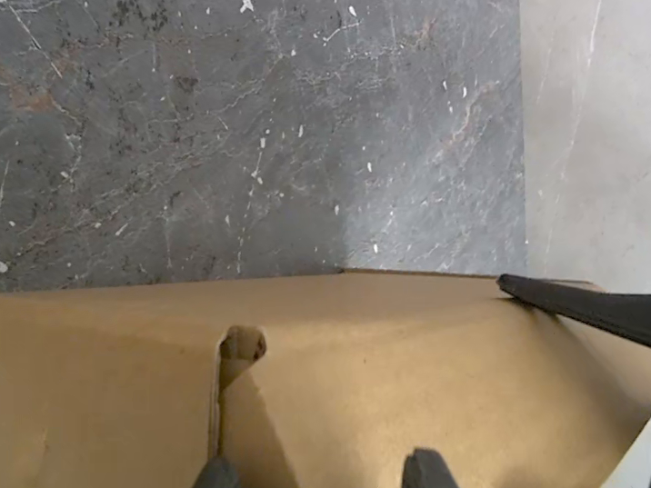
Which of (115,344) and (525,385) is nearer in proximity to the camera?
(115,344)

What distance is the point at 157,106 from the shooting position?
28.0 centimetres

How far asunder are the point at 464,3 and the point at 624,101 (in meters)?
0.279

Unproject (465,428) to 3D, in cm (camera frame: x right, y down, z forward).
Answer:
(3.0, 3.5, 13.7)

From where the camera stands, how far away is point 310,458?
99 mm

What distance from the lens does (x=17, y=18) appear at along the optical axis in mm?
222

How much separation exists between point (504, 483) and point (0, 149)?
19.7 cm

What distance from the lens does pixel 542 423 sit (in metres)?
0.165

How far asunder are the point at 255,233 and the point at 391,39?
20.4 cm

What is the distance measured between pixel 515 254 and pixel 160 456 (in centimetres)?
66.0

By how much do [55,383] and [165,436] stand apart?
0.110 feet

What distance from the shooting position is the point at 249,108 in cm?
33.3

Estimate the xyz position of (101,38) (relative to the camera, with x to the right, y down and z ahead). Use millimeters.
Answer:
(-97, -84, 253)

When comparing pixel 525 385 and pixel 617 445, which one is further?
pixel 617 445

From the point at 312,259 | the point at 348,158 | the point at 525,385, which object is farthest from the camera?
the point at 348,158

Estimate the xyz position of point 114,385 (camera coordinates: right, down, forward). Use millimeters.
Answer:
(-39, 23, 116)

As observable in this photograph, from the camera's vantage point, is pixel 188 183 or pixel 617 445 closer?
pixel 617 445

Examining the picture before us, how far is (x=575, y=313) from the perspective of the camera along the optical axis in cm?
20.1

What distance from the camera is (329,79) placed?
1.291 ft

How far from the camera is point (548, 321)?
213 millimetres

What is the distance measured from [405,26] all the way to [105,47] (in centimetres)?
28.6

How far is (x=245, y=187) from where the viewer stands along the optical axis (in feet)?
1.098

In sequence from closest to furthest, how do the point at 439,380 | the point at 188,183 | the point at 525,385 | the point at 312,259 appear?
the point at 439,380 → the point at 525,385 → the point at 188,183 → the point at 312,259
